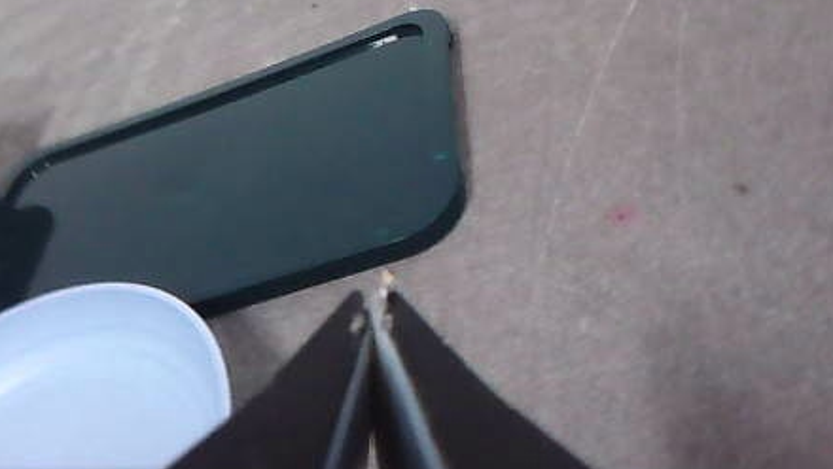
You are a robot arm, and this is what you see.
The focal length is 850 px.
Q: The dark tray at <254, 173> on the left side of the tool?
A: Yes.
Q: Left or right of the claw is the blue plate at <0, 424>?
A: Left, judging by the image.
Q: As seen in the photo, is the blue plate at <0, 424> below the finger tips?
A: Yes.
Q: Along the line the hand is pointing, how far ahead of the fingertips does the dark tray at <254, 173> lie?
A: Still 24.5 cm.
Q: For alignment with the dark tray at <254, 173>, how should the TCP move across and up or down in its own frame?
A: Move 5.4 cm left and 8.0 cm down.
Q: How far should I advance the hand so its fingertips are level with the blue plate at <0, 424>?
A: 15.9 cm forward.
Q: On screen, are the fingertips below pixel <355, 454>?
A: No.
